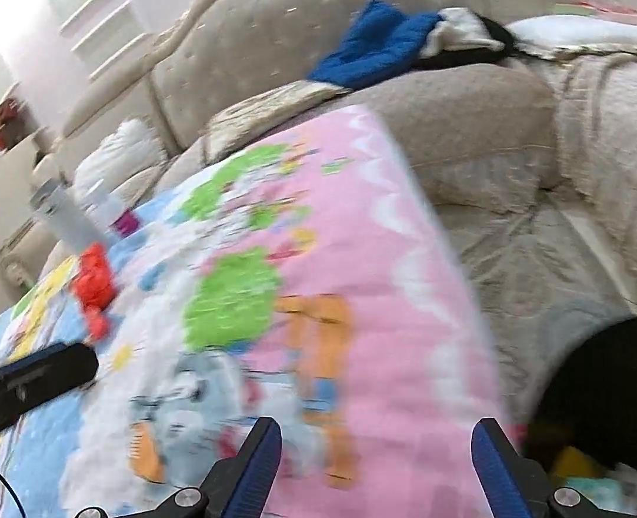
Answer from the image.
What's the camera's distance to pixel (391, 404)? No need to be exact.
15 cm
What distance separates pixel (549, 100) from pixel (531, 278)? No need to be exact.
54 cm
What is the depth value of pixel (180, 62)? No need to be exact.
141 cm
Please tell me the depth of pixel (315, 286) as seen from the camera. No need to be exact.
23 cm
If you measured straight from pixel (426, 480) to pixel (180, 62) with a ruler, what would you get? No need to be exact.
178 cm
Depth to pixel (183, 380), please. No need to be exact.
22 cm
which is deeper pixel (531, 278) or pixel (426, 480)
Pixel (531, 278)
